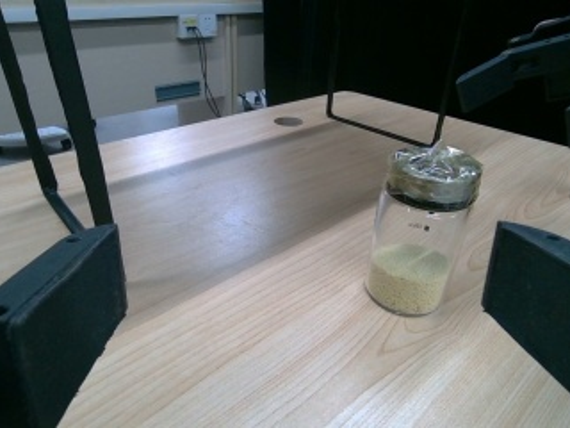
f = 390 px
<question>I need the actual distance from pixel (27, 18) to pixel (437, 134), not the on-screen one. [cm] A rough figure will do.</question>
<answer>In the real scene, pixel (27, 18) and pixel (437, 134) are separated by 140 centimeters, point to point.</answer>
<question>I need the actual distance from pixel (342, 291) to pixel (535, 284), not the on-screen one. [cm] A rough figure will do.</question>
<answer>In the real scene, pixel (342, 291) and pixel (535, 284) are separated by 24 centimeters, point to point.</answer>
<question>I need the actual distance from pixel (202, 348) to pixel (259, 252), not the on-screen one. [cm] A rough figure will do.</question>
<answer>In the real scene, pixel (202, 348) and pixel (259, 252) are separated by 12 centimeters, point to point.</answer>
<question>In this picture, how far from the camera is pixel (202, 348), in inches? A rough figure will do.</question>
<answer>Measured from the camera, pixel (202, 348) is 10 inches away.</answer>
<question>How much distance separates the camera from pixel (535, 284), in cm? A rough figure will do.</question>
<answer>The estimated depth of pixel (535, 284) from the camera is 9 centimeters.</answer>
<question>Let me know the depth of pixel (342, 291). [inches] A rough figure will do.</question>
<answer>From the lens, pixel (342, 291) is about 13 inches away.</answer>
